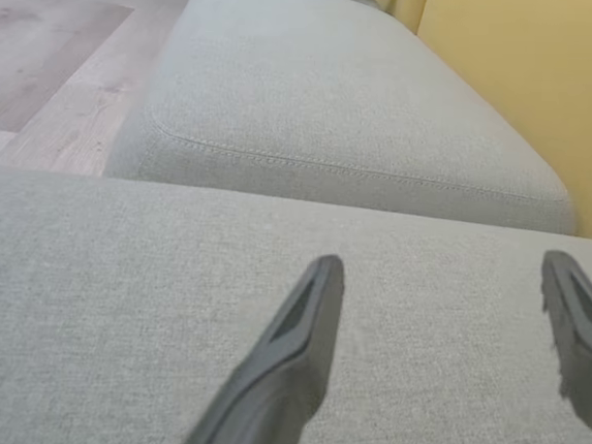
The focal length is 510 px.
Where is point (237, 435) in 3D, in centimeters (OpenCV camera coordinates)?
(-0.7, 2.7, 6.9)

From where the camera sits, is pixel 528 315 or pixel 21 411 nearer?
pixel 21 411

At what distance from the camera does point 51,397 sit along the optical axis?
0.21 m

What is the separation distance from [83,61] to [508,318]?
61.77 inches

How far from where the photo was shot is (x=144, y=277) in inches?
10.95

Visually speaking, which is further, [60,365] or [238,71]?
[238,71]

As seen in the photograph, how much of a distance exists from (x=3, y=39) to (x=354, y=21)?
1.01m

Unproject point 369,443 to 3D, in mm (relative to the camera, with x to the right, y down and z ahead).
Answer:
(29, 90, 203)

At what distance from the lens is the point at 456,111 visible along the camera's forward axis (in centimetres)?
73.3

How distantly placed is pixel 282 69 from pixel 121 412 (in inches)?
21.29

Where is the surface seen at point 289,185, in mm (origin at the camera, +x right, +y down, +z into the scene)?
(-4, -37, 536)

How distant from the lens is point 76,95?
1.38 metres

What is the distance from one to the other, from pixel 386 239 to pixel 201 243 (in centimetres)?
12.1

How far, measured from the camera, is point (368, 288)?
29.2 centimetres

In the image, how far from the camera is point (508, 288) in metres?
0.31

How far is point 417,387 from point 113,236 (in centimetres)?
18.3

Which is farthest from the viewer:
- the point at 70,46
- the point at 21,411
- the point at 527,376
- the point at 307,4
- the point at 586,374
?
the point at 70,46

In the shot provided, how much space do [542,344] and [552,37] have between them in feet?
2.37

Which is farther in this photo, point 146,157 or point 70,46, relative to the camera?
point 70,46

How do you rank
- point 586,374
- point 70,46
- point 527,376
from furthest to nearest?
point 70,46, point 527,376, point 586,374

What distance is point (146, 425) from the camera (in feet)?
0.67

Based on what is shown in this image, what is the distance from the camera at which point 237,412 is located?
0.238ft

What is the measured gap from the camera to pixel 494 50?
995 millimetres
